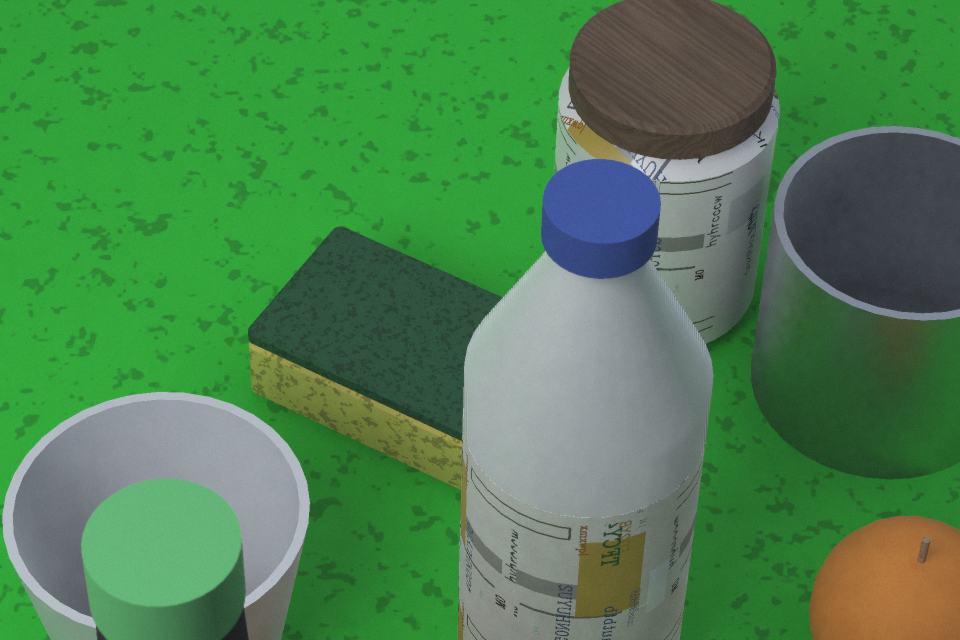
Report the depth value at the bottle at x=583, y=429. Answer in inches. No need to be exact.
28
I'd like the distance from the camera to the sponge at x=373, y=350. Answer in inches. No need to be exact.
35
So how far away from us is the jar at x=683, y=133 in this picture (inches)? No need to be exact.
34
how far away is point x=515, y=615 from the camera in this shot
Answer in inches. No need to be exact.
30
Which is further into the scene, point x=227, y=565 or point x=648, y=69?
point x=648, y=69
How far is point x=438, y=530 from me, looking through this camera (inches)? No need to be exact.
35
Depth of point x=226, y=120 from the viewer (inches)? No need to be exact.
40
